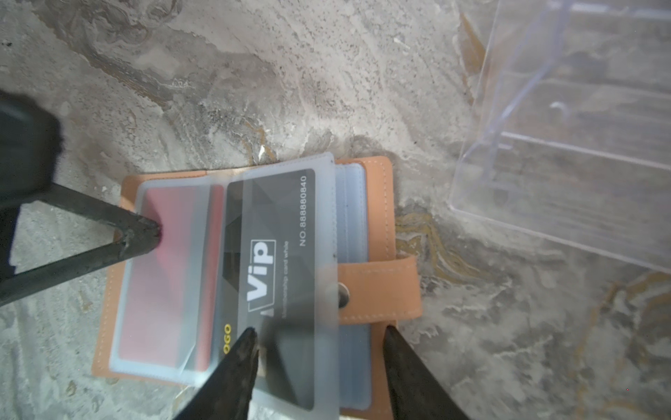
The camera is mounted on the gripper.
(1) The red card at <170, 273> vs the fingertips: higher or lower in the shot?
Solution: In the shot, the red card at <170, 273> appears higher than the fingertips.
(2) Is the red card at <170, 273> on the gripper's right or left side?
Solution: From what I can see, left.
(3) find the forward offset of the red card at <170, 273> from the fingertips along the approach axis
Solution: Estimated 3.4 centimeters.
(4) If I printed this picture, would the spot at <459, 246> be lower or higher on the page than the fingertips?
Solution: The spot at <459, 246> is higher in the picture.
